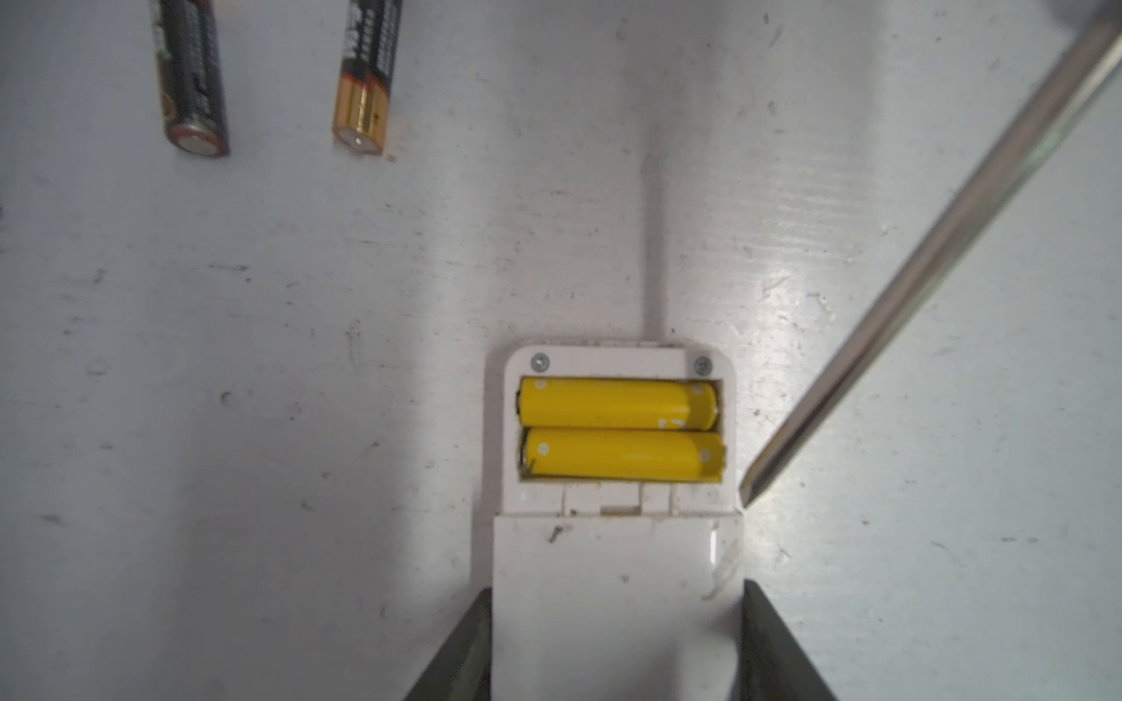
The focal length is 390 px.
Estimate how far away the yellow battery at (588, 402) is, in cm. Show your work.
Actual size ≈ 4.1 cm
Opposite edges: (519, 401), (716, 406)
Apparent size = √((716 − 519)² + (406 − 401)²) = 197 px
Depth = focal length × actual size ÷ apparent size = 390 × 4.1 ÷ 197 = 8.1 cm
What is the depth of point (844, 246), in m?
0.10
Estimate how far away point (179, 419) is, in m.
0.09
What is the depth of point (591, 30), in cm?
10.0
